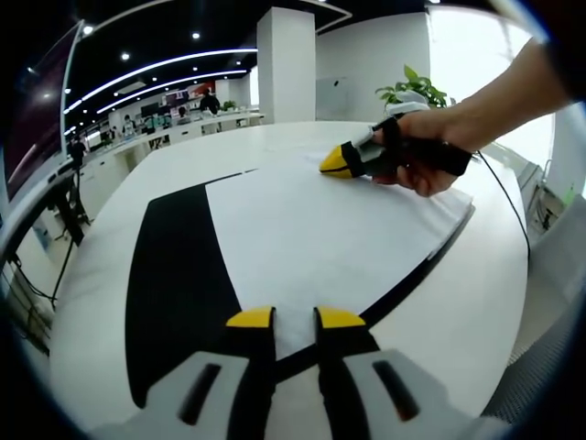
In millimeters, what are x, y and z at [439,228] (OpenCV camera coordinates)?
(165, 11, 176)

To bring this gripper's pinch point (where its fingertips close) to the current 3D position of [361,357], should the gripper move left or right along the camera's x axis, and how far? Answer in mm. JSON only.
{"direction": "right", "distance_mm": 22}

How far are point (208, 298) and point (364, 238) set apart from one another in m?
0.148

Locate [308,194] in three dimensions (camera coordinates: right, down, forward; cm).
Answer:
(1.7, -3.2, 25.2)

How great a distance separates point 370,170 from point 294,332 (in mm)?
220

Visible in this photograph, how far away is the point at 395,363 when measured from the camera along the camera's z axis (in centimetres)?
4.9

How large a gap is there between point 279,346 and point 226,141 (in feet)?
2.254

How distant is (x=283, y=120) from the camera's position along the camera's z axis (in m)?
2.640

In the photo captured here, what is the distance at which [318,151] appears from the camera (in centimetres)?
45.2

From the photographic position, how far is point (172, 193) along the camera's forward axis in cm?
28.8

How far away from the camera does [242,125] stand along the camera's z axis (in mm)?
4359

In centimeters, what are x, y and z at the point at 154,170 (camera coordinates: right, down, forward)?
(-40.1, -13.8, 42.8)

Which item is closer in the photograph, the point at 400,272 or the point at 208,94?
the point at 400,272

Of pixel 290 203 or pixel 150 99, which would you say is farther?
pixel 150 99

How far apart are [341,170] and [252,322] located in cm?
23.7

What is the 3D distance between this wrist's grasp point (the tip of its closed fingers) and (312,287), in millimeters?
25

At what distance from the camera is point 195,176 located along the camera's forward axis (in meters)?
0.347

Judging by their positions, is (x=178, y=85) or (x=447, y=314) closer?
(x=447, y=314)

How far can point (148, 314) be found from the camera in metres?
0.109

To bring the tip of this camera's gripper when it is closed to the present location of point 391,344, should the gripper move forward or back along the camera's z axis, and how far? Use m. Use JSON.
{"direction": "back", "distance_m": 0.019}

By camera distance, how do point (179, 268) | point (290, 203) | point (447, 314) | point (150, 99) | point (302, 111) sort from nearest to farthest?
point (447, 314) → point (179, 268) → point (290, 203) → point (302, 111) → point (150, 99)

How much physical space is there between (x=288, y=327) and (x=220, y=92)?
7.472 m

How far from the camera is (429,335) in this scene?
95mm

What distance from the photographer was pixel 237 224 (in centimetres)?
20.8

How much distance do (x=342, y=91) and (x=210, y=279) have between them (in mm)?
3611

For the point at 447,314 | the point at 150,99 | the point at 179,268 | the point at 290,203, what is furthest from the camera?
the point at 150,99

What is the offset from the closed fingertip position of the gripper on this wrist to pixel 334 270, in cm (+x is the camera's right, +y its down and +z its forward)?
(2.8, -1.8, 3.2)
